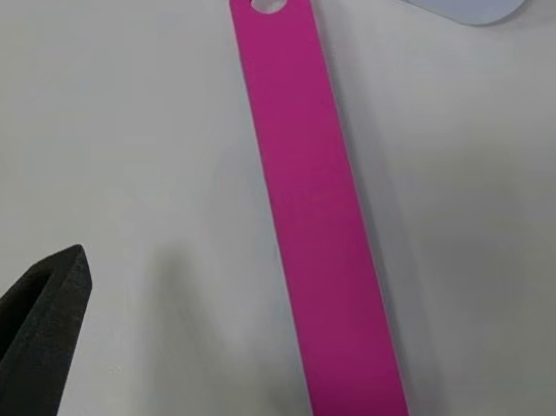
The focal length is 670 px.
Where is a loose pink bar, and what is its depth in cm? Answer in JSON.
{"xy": [319, 233], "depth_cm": 15.1}
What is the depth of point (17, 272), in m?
0.166
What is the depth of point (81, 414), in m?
0.157
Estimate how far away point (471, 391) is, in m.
0.153
